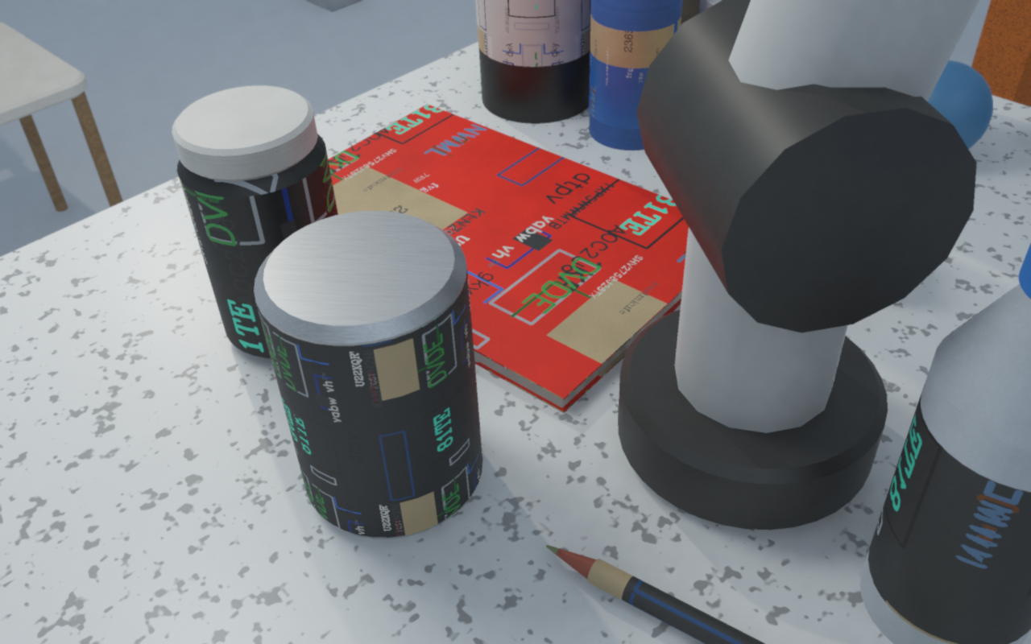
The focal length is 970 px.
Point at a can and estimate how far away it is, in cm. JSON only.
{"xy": [375, 369], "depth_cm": 31.9}
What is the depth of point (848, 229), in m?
0.295
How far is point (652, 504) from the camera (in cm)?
39.0
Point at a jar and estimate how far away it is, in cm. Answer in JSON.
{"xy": [250, 190], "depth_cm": 39.8}
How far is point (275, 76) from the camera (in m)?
2.818
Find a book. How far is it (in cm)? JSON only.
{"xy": [528, 245], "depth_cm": 51.2}
